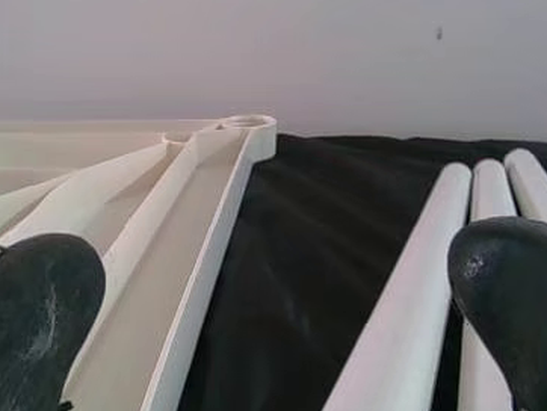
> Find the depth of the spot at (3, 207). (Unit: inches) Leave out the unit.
15.8
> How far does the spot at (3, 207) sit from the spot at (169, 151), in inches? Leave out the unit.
6.5
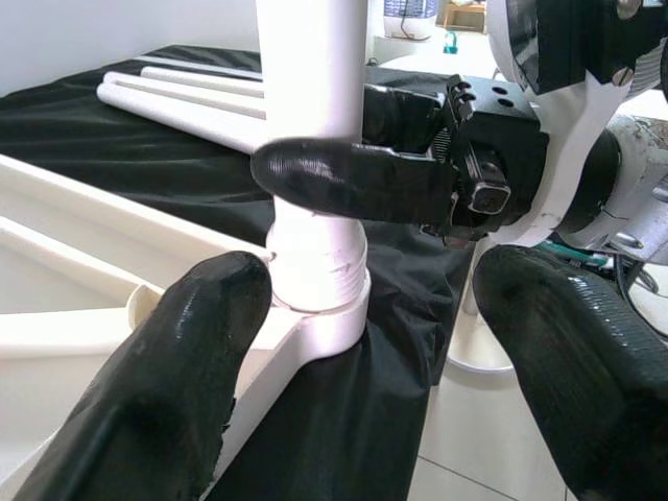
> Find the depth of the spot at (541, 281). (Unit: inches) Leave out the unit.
3.0
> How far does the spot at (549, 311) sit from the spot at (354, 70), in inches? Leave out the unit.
4.1
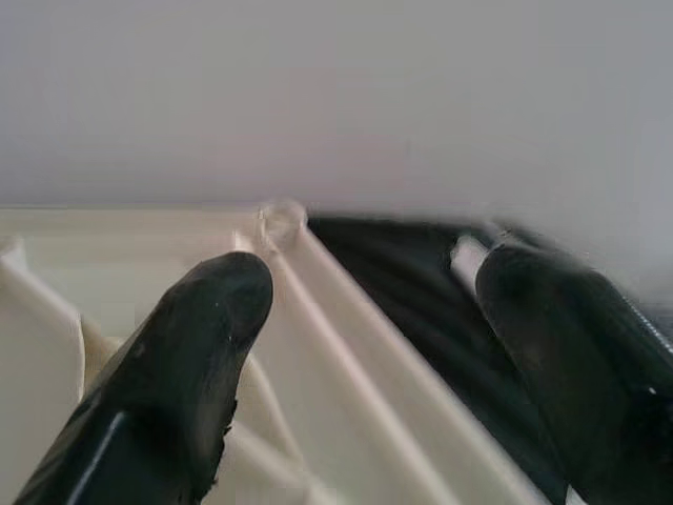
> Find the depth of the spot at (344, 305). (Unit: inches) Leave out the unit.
15.0
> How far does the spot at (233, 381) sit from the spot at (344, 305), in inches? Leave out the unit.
12.0
